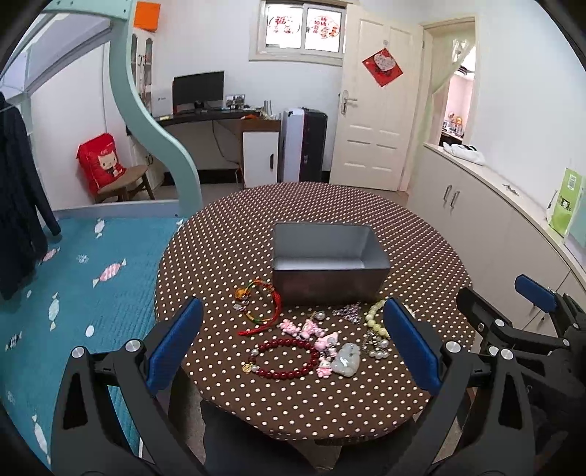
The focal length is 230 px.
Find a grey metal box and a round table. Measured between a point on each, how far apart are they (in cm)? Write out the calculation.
Grey metal box: pixel (330, 282), depth ≈ 25.7 cm
Round table: pixel (227, 234), depth ≈ 39.3 cm
Offset across the image ≈ 17.1 cm
Depth offset = 39.3 - 25.7 = 13.6 cm
Total distance = √(offset across the image² + depth offset²) = √(17.1² + 13.6²) = 21.8 cm
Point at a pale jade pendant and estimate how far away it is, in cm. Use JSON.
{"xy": [346, 361], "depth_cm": 21.3}
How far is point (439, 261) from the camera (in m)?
0.36
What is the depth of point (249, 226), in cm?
41.9
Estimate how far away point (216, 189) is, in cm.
219.5
